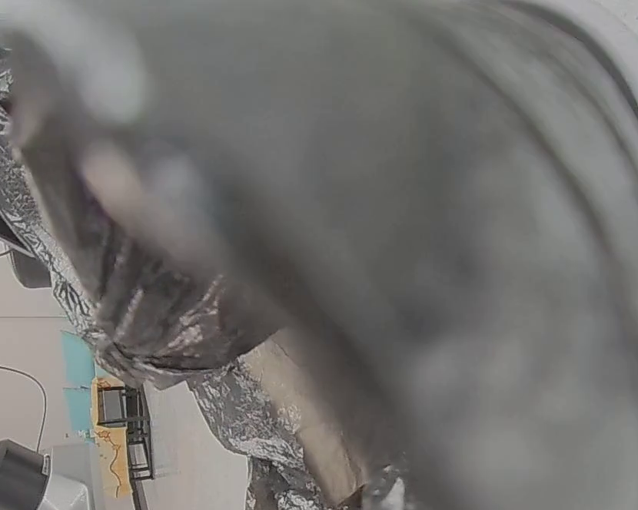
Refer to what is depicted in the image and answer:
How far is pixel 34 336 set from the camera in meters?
3.528

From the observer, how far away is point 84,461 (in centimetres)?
40.3

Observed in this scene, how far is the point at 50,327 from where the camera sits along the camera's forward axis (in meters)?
3.652

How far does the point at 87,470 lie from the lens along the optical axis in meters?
0.393
